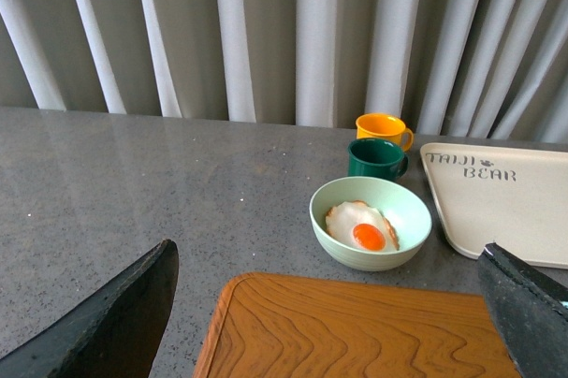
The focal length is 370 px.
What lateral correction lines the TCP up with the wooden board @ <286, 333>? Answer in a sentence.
The lateral move that lines the hand up with the wooden board @ <286, 333> is 1.3 cm to the left.
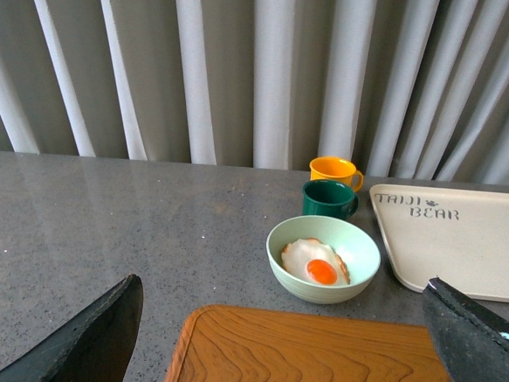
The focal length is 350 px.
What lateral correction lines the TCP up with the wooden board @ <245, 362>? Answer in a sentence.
The lateral move that lines the hand up with the wooden board @ <245, 362> is 1.1 cm to the left.
